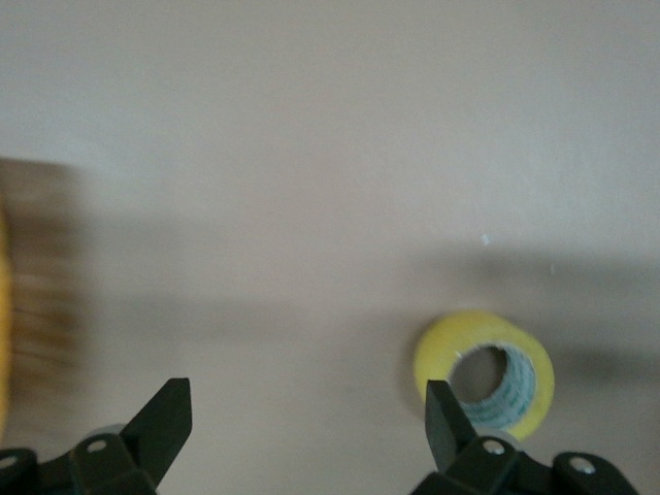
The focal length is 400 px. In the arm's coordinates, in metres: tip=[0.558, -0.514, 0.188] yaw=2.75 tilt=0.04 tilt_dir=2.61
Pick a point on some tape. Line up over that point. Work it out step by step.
Tape: pixel (517, 407)
Spot straight below the gripper: (312, 303)
Error right in the image ~ 0.164 m
Error up in the image ~ -0.083 m
Image right, in the arm's axes = (cos(yaw), sin(yaw)) = (cos(2.75), sin(2.75)) = (-0.924, 0.382)
Image up, in the arm's axes = (-sin(yaw), cos(yaw)) = (-0.382, -0.924)
Move = error right * image right + error up * image up = 0.164 * (-0.924, 0.382) + (-0.083) * (-0.382, -0.924) = (-0.120, 0.139) m
New position = tip + move = (0.558, -0.514) + (-0.120, 0.139) = (0.438, -0.375) m
Distance to move = sqrt((-0.120)**2 + 0.139**2) = 0.184 m
Already lined up (within 0.02 m)? 0.184 >= 0.02, so no
